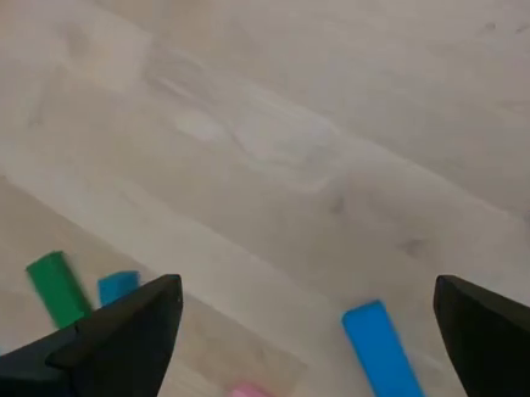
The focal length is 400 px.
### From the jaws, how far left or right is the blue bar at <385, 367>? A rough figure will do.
Estimate: 0.05 m right.

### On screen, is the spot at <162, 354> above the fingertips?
No.

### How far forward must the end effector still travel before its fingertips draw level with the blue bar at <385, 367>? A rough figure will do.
0.09 m forward.

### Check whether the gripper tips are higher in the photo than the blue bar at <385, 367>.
Yes.

